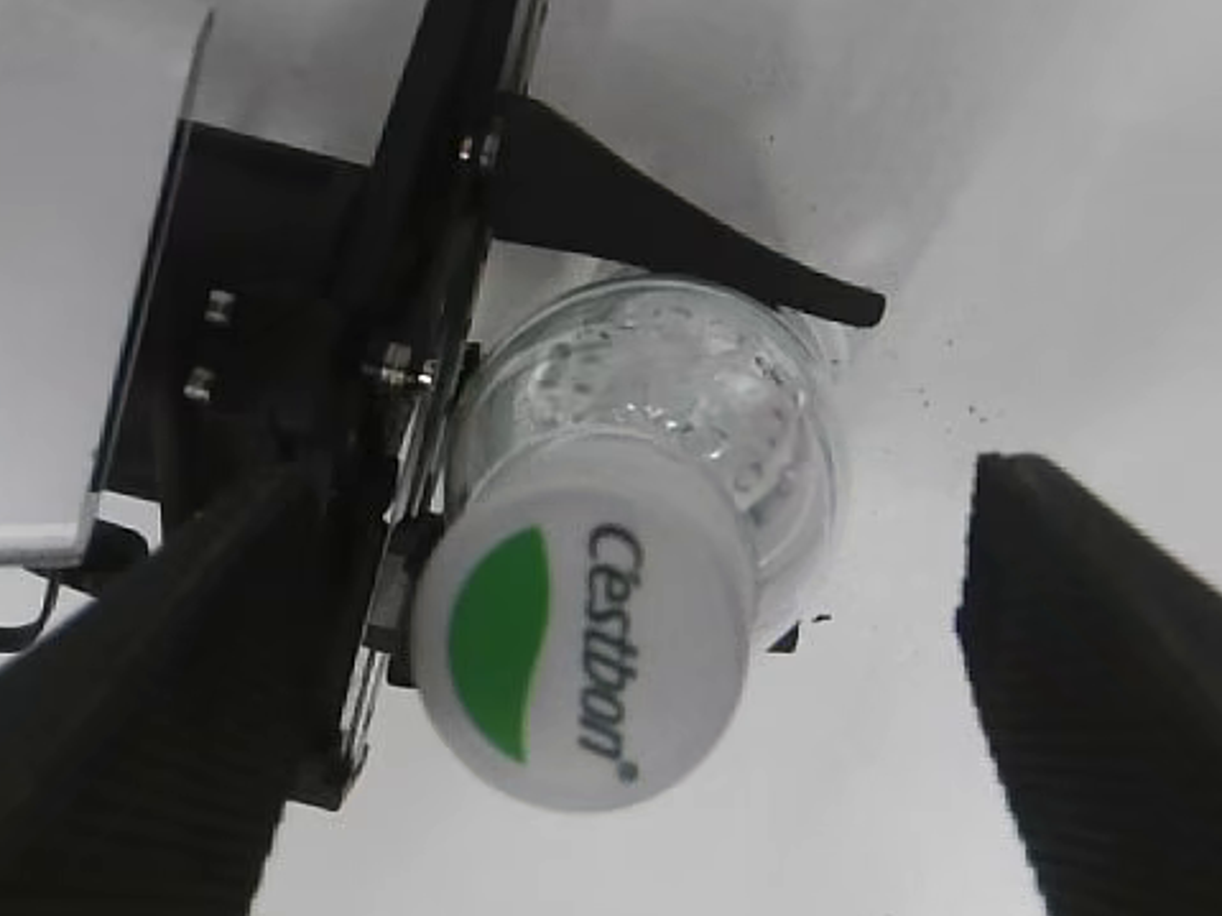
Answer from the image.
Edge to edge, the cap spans three centimetres.
